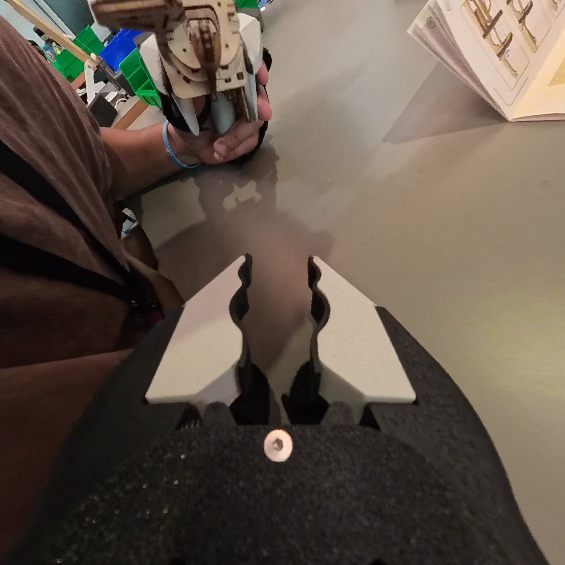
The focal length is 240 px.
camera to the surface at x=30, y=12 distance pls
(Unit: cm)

Roughly 75.8cm from the viewpoint.

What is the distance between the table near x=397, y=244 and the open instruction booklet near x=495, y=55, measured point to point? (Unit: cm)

13.5cm or so.

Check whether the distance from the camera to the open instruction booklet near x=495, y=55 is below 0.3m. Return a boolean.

True

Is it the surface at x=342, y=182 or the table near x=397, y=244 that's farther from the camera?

The surface at x=342, y=182, by depth.

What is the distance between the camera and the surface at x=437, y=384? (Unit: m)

0.065m, roughly.

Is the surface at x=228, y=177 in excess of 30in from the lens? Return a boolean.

False

